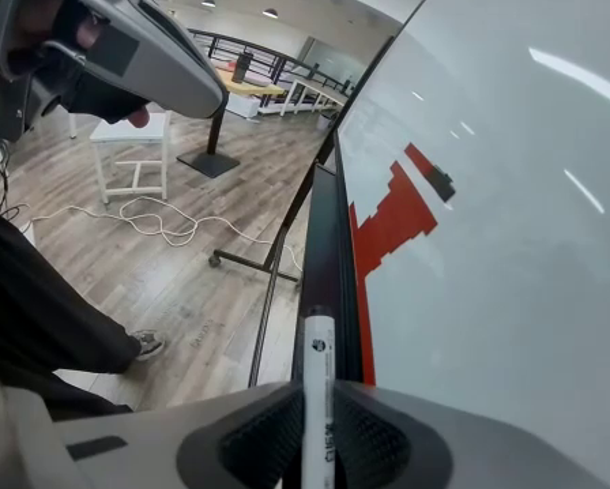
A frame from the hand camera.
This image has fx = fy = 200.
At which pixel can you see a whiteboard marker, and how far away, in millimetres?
316,407, 89 mm
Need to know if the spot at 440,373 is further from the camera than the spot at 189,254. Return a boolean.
False
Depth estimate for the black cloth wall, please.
I can't see the black cloth wall here.
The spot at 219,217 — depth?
1386 mm or so.
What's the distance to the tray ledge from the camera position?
181 mm or so.
